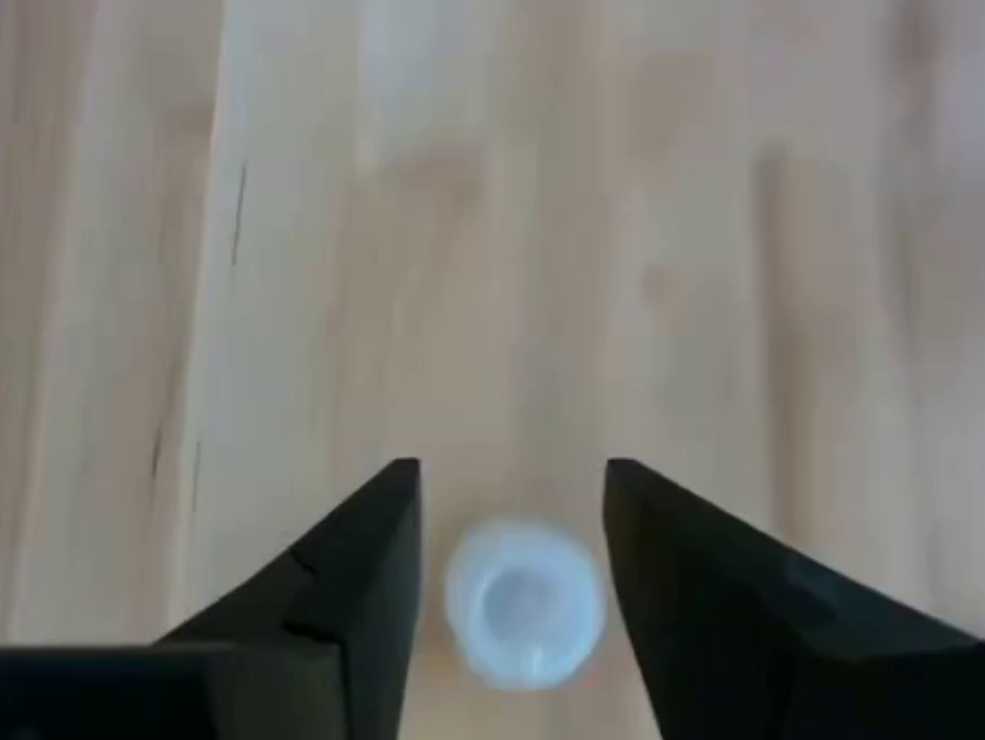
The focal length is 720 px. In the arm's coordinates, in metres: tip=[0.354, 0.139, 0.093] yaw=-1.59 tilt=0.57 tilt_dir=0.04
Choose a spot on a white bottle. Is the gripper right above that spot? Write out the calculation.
White bottle: at (522, 575)
Going straight down, the gripper lands at: (515, 513)
Offset right in the picture ≈ 0.001 m
Offset up in the picture ≈ -0.018 m
Picture right, in the arm's axes = (cos(yaw), sin(yaw)) = (cos(-1.59), sin(-1.59)) = (-0.019, -1.000)
Picture up, in the arm's axes = (-sin(yaw), cos(yaw)) = (1.000, -0.019)
Move = offset right · picture right + offset up · picture up = 0.001 · (-0.019, -1.000) + (-0.018) · (1.000, -0.019) = (-0.018, -0.001) m
Goal = tip + move = (0.354, 0.139) + (-0.018, -0.001) = (0.336, 0.138) m
Distance to move = √((-0.018)² + (-0.001)²) = 0.018 m
Lined up (within 0.02 m)? 0.018 < 0.02, so yes
